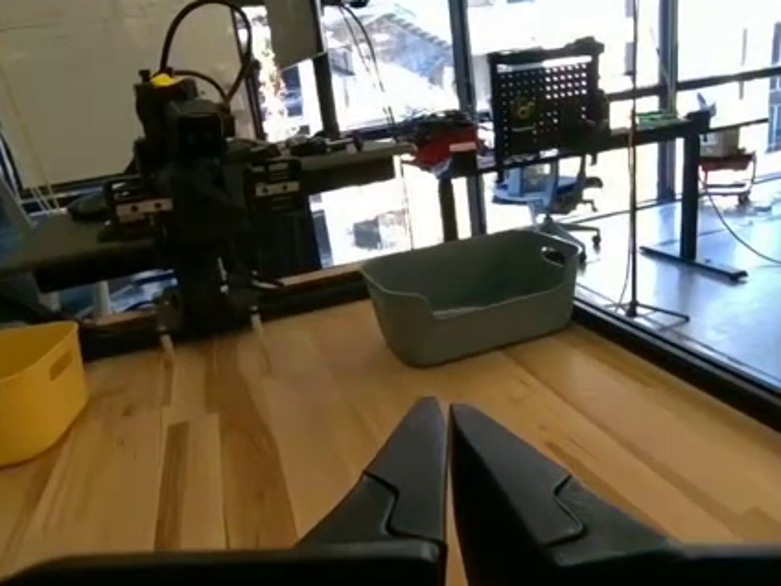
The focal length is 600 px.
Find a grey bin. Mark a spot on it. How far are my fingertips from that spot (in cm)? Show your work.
Where the fingertips would meet: at (460, 422), depth ≈ 10.9 cm
Grey bin: at (441, 323), depth ≈ 54.1 cm
Forward = object depth - fingertip depth = 54.1 - 10.9 = 43.2 cm
Right of the fingertips ≈ 2.5 cm
Down from the fingertips ≈ -1.6 cm
Straight-line distance = sqrt(forward^2 + right^2 + down^2) = sqrt(43.2^2 + 2.5^2 + (-1.6)^2) = 43.3 cm
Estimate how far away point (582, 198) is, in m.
3.570
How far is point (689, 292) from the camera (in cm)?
290.8
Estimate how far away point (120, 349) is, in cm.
70.9
